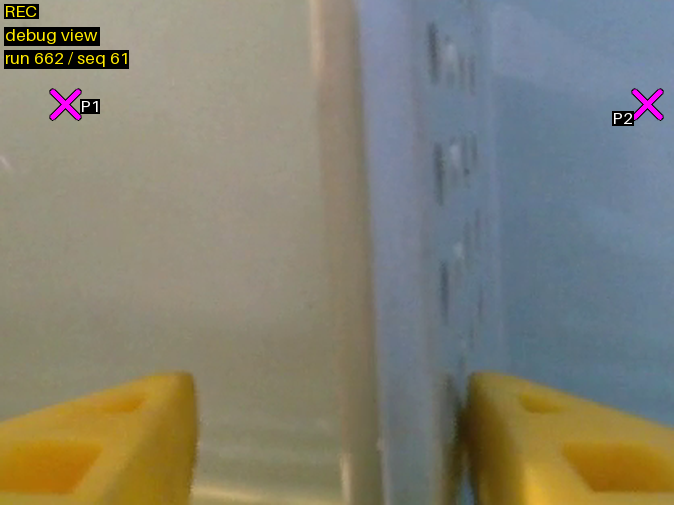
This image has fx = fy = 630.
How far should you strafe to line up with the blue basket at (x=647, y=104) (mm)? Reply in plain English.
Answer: Roughly 68 mm to the right for the blue basket at (x=647, y=104).
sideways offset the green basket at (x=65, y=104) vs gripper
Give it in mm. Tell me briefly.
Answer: That's 72 mm to the left.
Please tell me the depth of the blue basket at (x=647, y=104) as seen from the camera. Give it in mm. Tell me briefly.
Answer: Depth: 134 mm.
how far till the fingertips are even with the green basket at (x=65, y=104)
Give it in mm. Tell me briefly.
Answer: The green basket at (x=65, y=104) is 92 mm ahead.
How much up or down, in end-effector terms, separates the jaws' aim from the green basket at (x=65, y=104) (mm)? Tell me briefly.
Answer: It's 13 mm up.
